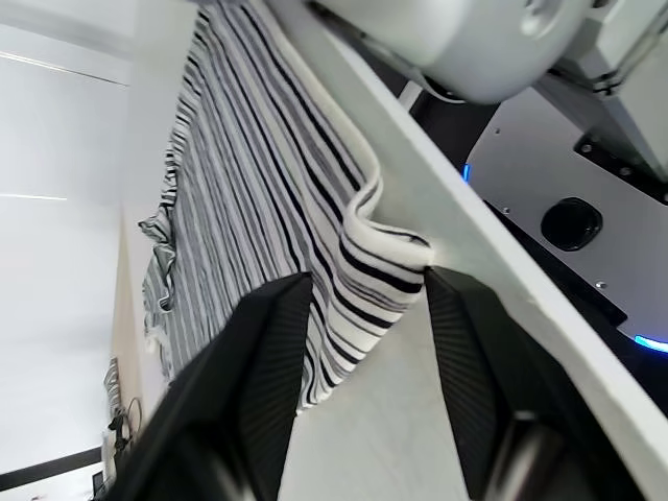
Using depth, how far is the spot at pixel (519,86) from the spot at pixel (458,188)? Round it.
10 centimetres
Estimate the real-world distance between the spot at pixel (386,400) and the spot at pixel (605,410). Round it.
8 centimetres
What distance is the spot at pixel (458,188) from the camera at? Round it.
9 centimetres
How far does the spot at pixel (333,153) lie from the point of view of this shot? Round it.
13 centimetres
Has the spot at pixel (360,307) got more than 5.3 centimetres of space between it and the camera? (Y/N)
Y
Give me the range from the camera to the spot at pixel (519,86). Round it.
15 centimetres
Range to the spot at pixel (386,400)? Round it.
13 centimetres
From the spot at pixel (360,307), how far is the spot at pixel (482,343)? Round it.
6 centimetres
